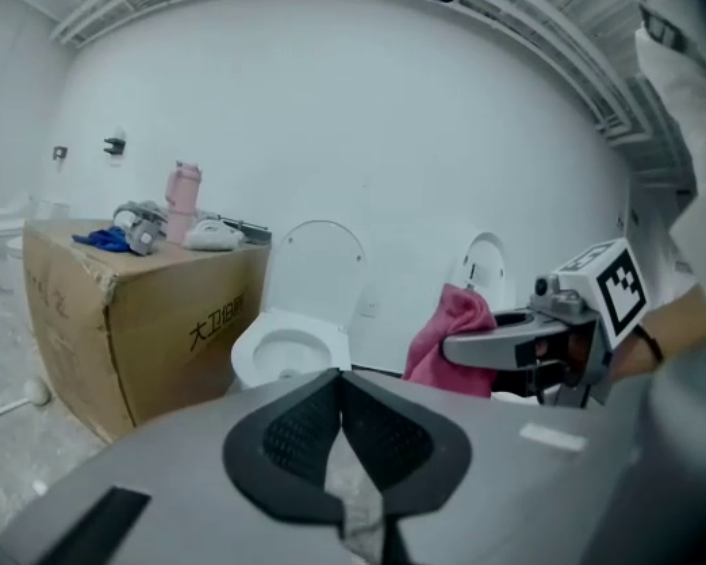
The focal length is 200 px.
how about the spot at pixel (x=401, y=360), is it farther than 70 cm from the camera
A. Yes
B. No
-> A.
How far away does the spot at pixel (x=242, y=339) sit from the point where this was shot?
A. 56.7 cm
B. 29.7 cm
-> A.
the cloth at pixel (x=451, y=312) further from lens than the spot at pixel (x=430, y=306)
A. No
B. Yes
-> A.
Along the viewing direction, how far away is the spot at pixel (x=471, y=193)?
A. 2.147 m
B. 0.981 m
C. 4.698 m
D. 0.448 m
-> B.
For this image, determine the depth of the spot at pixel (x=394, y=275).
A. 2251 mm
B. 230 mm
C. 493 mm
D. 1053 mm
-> D.
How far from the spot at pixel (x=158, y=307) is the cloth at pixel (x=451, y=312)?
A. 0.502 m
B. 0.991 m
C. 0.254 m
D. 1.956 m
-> A.
